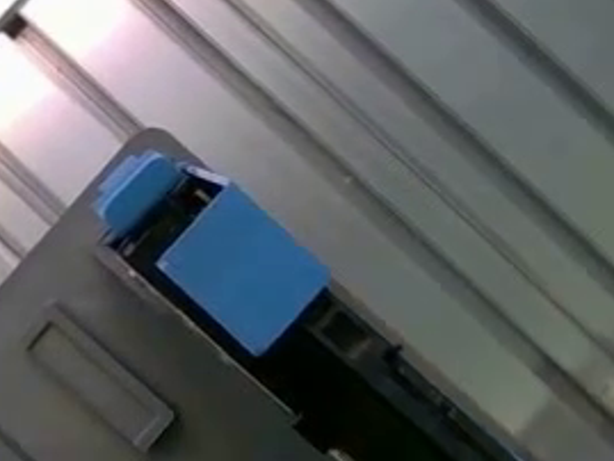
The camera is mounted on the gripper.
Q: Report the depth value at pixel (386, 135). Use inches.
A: 13 in
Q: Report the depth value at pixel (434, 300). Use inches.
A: 13 in
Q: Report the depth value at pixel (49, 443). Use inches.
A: 12 in
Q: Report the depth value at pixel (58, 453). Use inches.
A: 12 in
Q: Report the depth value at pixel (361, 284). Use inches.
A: 13 in
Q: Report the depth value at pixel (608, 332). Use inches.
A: 14 in
